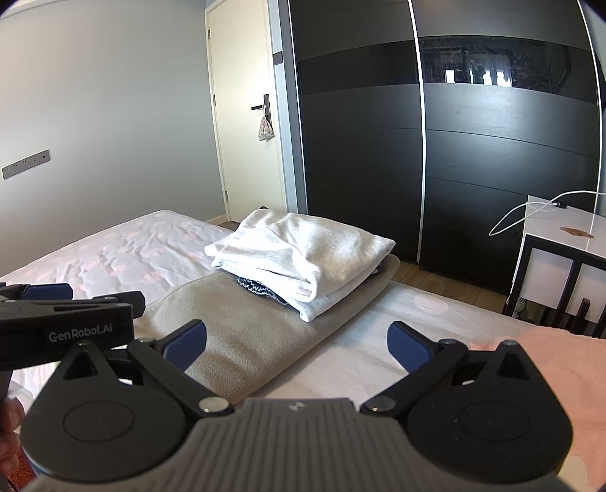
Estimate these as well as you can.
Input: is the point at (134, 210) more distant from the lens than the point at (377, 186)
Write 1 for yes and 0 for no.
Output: 1
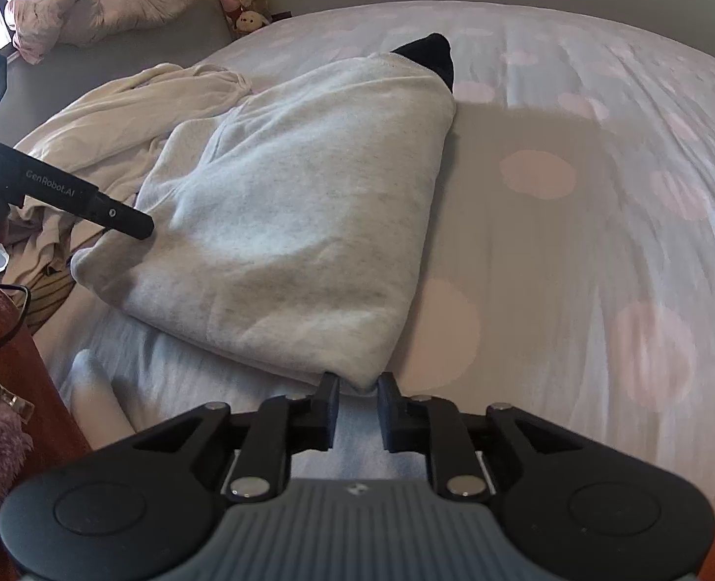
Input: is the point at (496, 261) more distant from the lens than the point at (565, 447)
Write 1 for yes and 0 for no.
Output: 1
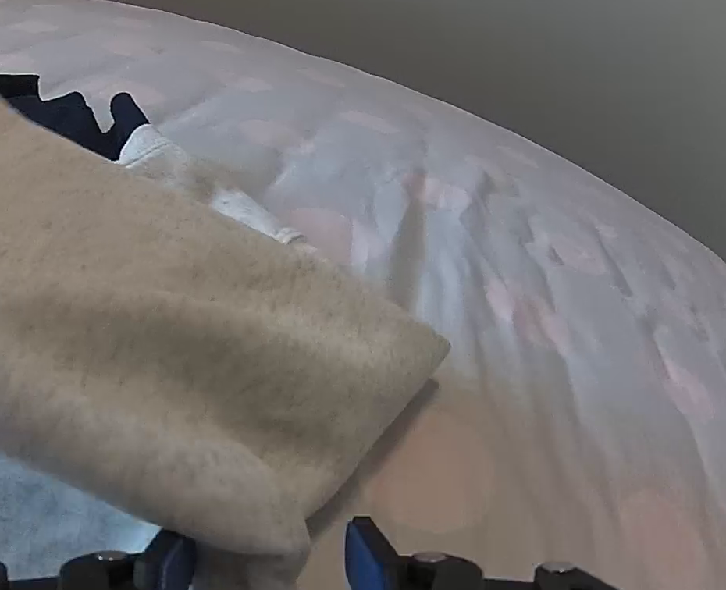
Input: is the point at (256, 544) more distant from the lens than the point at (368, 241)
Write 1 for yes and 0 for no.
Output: 0
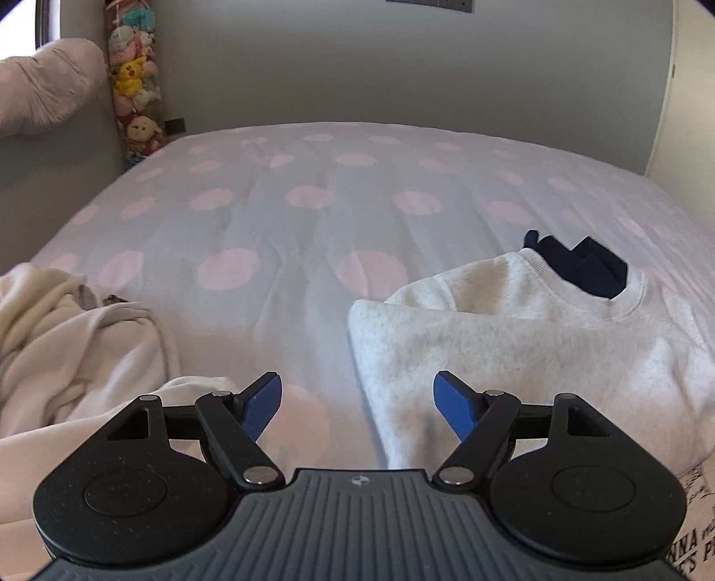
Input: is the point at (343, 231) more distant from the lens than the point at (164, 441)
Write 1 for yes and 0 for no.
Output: 1
